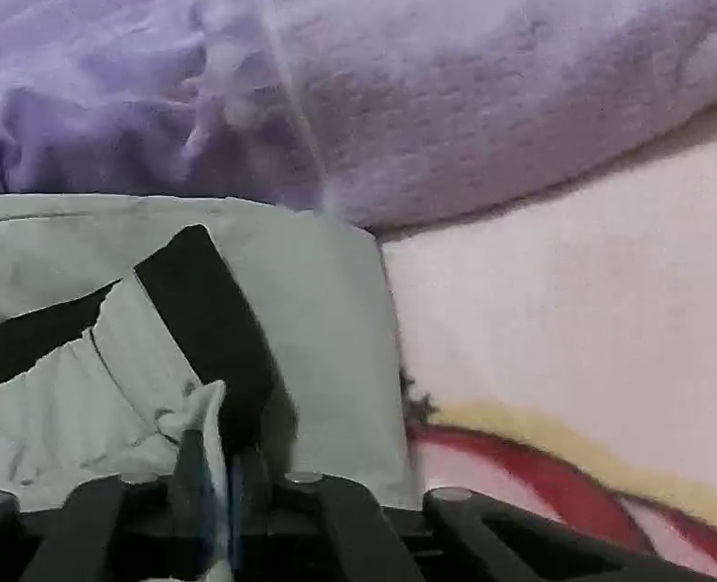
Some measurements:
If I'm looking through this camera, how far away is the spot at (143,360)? about 163 mm
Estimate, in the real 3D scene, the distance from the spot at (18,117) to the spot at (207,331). about 148 mm
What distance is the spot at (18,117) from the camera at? about 243 mm
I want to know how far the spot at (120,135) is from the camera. about 237 mm
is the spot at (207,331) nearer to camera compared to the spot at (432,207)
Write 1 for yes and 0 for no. 1
